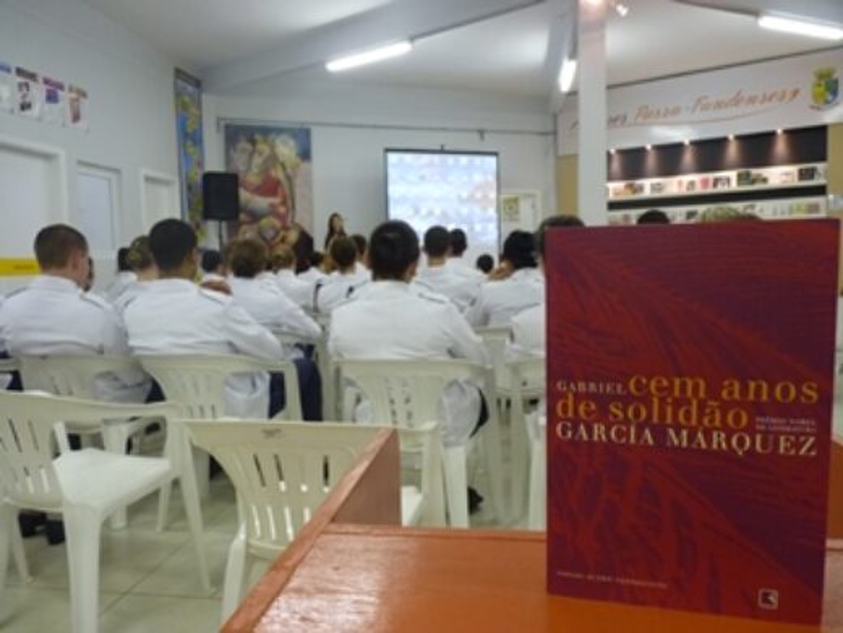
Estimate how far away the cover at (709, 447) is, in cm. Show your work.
Edges: (691, 223), (691, 612)
True size ≈ 21.3 cm
Size in pixels = 612 - 223 = 389 px
Focal length ≈ 660 px
Distance = focal length × true size / size in pixels = 660 × 21.3 / 389 = 36.1 cm
